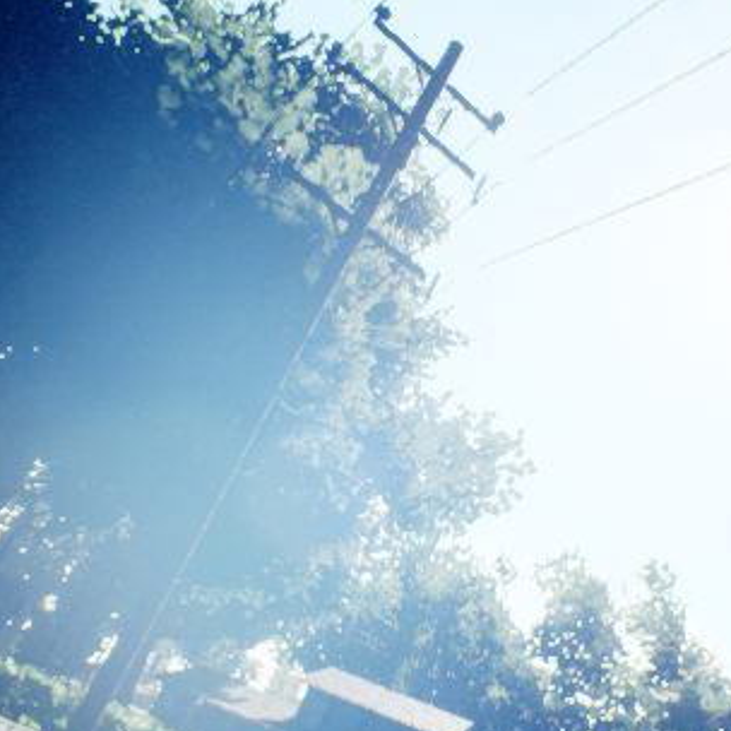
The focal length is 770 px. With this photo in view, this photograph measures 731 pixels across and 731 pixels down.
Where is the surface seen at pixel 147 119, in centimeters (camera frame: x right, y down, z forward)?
(-530, -597, 2017)

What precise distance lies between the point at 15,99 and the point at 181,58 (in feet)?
13.6

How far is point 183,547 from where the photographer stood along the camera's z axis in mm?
6953

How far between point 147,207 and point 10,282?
21.3 ft

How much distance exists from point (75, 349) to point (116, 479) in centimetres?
817

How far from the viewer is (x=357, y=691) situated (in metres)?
52.0

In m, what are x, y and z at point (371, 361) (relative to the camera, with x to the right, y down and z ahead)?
(0.23, -0.01, 21.22)

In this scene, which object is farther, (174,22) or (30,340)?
(174,22)

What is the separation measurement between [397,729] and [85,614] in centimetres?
3868

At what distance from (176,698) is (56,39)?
1863 inches

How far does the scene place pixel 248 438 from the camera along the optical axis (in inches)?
296

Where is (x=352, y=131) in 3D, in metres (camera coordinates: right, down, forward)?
(-0.38, -8.74, 30.35)

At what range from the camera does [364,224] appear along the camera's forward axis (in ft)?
28.8

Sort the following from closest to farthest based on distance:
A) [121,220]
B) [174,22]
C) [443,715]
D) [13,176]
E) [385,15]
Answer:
[385,15]
[13,176]
[121,220]
[174,22]
[443,715]

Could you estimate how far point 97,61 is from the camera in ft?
58.0

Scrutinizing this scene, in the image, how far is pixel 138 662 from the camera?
69746 mm

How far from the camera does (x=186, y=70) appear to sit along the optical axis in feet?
56.7

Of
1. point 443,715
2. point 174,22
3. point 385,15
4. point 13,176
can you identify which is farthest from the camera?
point 443,715

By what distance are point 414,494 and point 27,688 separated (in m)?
24.3

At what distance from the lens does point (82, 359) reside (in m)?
19.6

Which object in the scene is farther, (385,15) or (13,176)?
(13,176)

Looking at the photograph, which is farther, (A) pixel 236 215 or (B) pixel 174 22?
(B) pixel 174 22

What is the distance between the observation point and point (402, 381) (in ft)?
114
